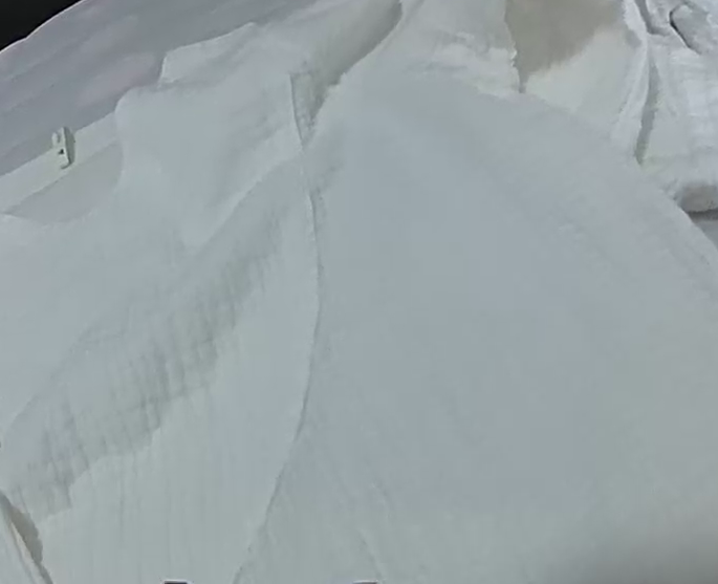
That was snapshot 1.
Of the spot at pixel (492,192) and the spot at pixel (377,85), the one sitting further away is the spot at pixel (377,85).
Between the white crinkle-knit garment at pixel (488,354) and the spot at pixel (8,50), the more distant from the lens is the spot at pixel (8,50).
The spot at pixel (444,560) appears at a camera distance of 16.8 centimeters.
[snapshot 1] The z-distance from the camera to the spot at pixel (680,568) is 14.6 centimeters.
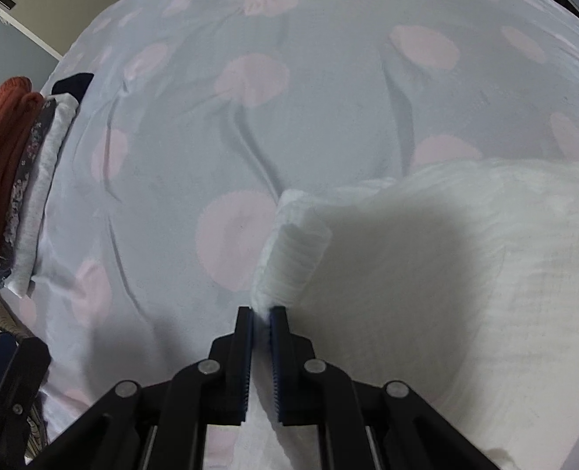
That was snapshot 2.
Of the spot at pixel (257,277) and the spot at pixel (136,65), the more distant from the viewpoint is the spot at pixel (136,65).
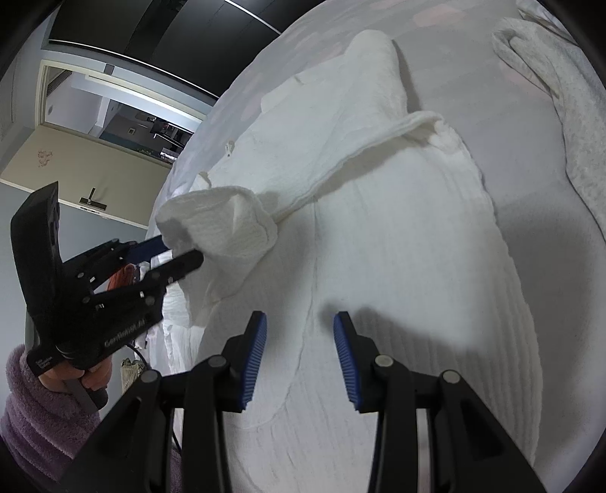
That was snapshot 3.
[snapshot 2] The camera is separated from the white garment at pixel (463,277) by 14.8 centimeters.
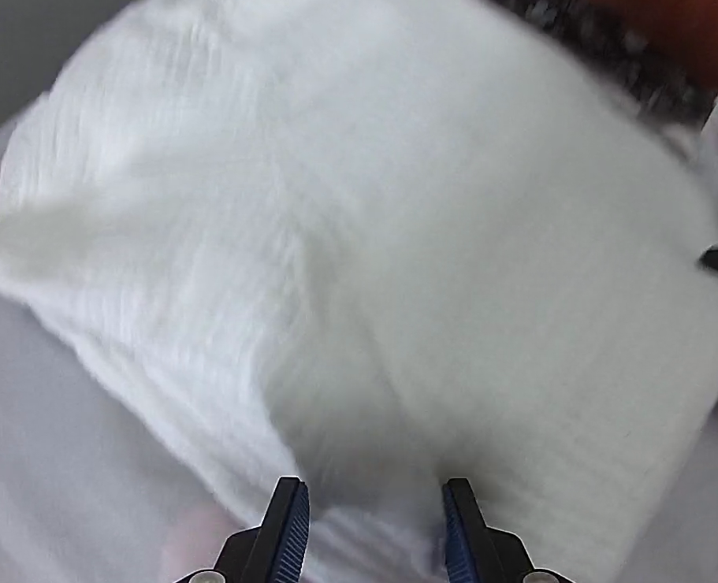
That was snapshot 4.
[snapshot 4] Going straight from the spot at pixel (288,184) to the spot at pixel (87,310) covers 7.5 centimeters.
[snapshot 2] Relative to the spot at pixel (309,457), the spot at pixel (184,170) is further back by 7.6 centimeters.
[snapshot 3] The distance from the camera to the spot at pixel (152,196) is 169.5 centimeters.
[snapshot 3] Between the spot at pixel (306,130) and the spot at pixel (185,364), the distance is 35.3 centimeters.
